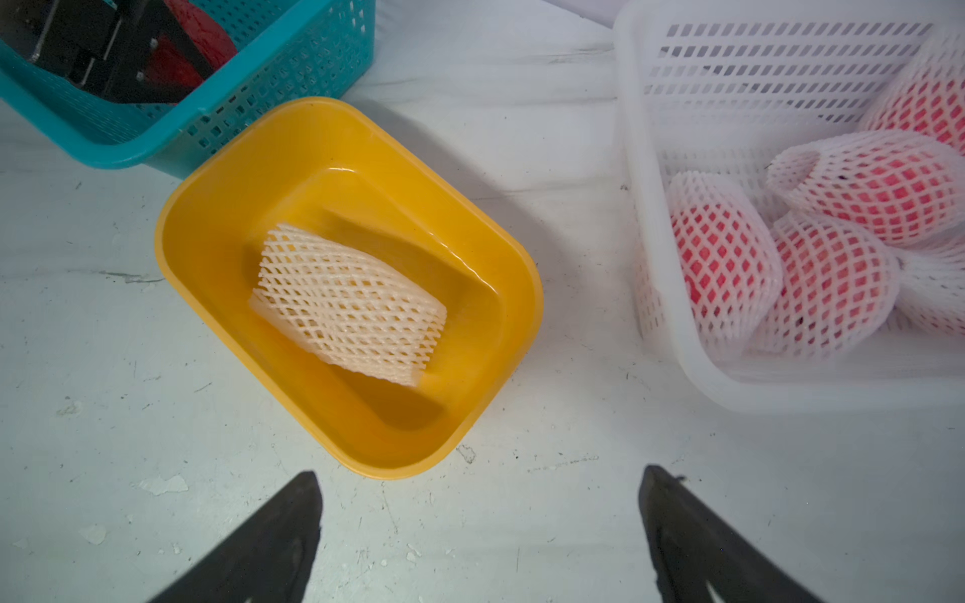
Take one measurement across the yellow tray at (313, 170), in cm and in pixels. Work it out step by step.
True size ~ 16.3 cm
Opposite edges: (258, 377), (447, 184)
Size in pixels = sqrt((447 - 258)**2 + (377 - 184)**2) = 270 px
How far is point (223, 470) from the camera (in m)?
0.243
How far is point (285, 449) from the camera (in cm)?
24.8
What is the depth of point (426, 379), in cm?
26.0
